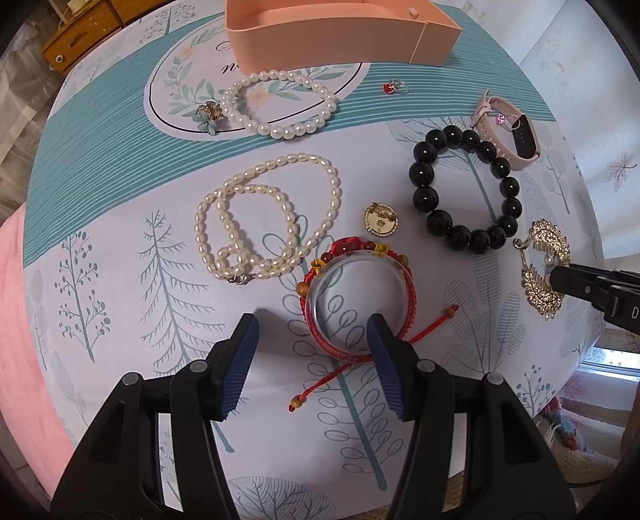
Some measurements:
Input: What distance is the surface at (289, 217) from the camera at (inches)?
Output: The surface at (289, 217) sits about 5.1in away.
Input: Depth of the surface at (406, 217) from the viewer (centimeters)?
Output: The camera is 13.4cm from the surface at (406, 217).
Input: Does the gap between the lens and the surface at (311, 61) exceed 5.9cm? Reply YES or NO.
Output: YES
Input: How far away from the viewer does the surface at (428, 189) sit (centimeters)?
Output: The depth is 12.4cm.
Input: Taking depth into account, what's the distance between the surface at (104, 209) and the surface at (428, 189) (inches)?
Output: I'd say 8.8in.
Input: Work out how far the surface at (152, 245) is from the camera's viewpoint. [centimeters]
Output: The camera is 13.2cm from the surface at (152, 245).
